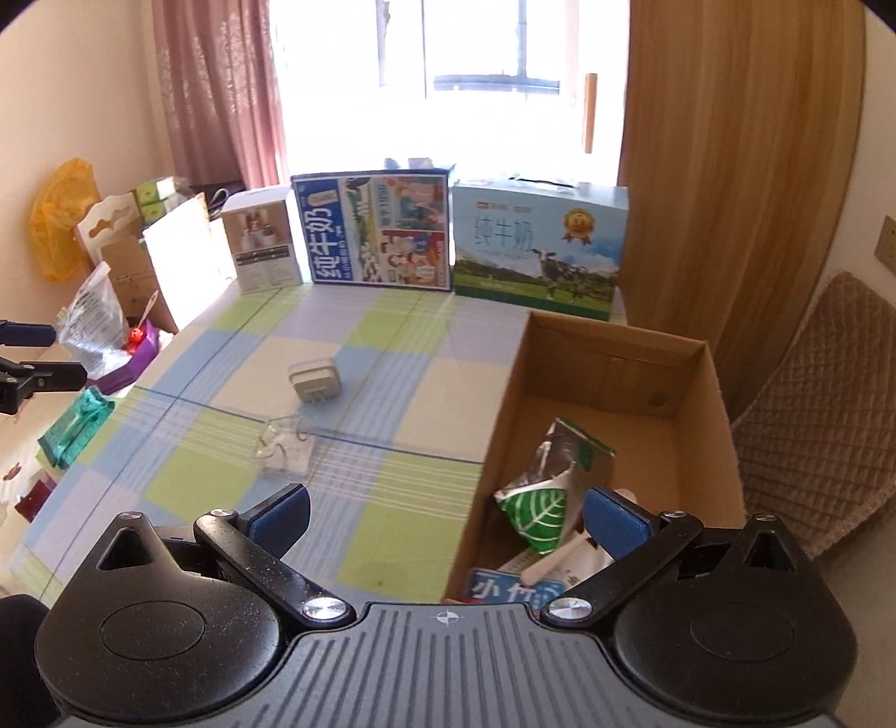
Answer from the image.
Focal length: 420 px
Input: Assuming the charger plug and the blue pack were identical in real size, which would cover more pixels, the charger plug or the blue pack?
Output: The blue pack.
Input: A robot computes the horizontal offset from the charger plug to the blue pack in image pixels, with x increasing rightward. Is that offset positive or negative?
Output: Positive.
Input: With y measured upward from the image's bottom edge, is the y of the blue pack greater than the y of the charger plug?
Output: No.
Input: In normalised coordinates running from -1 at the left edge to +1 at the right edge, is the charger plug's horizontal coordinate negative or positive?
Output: Negative.
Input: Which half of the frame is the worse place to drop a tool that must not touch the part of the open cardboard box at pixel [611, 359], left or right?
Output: Right.
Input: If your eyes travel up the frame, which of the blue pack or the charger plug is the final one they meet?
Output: The charger plug.
